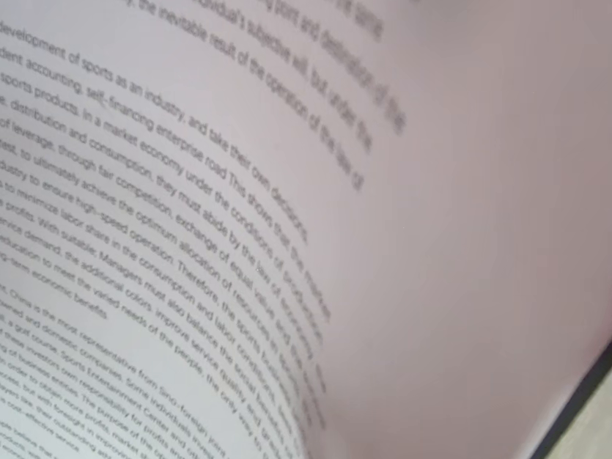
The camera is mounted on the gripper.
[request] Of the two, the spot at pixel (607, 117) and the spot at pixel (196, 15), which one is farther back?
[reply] That's the spot at pixel (196, 15).
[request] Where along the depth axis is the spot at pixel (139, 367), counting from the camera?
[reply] 15.9 cm, roughly.
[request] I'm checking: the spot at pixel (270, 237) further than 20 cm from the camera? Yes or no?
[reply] no
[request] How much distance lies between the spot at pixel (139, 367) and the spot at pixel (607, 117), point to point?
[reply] Looks like 14.2 cm.
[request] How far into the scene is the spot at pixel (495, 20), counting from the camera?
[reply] About 9.2 cm from the camera.
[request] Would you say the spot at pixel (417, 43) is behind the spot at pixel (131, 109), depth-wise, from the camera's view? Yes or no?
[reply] no
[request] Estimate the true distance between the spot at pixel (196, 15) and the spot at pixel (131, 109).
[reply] They're about 3.0 cm apart.
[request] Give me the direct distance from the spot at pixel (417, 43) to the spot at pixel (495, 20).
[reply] My estimate is 1.5 cm.
